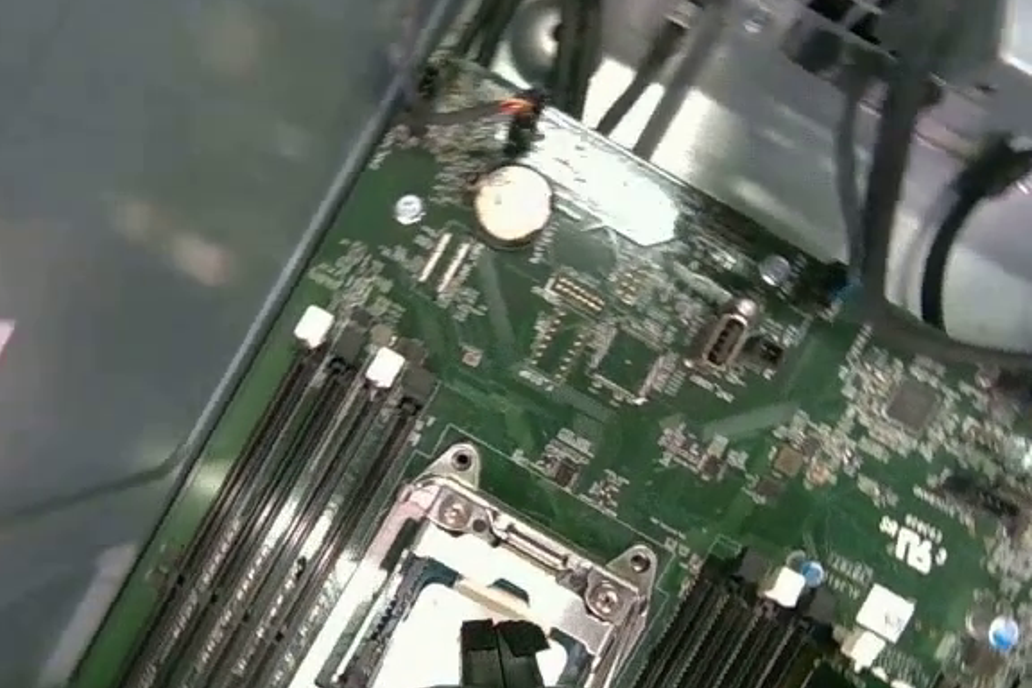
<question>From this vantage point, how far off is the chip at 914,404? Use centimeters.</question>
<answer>19.3 cm.</answer>
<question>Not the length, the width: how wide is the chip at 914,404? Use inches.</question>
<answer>0.5 in.</answer>
